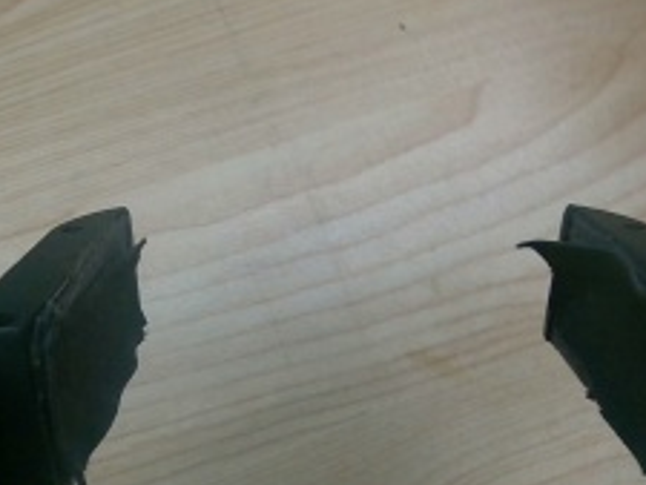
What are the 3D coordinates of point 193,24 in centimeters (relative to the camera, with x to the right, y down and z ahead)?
(-4.4, -7.5, 21.5)

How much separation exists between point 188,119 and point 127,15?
0.051m

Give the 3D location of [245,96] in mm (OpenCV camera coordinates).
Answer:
(-25, -47, 202)

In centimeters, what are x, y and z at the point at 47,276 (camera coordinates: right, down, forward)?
(-3.7, 0.5, 8.3)

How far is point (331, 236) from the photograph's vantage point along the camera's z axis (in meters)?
0.181

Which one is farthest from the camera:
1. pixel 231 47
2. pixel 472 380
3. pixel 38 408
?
pixel 231 47

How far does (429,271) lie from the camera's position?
176 mm

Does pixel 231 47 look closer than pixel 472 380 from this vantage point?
No

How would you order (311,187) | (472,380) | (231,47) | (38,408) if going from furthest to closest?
1. (231,47)
2. (311,187)
3. (472,380)
4. (38,408)

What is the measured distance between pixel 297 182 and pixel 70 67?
9.0 centimetres

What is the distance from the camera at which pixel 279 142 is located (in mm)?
195

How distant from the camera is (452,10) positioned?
0.706 ft

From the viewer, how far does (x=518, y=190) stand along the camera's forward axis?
7.34 inches

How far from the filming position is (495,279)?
175 mm

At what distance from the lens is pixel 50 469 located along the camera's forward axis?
0.074 m

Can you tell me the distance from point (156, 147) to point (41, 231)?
0.043 m

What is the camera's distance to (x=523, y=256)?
178 millimetres

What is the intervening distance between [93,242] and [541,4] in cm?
18.3

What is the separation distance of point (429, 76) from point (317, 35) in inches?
1.58

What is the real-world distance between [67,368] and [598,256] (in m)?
0.076

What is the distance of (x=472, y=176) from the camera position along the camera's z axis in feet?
0.620

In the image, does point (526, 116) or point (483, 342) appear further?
point (526, 116)

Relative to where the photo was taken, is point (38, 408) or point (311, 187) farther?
point (311, 187)
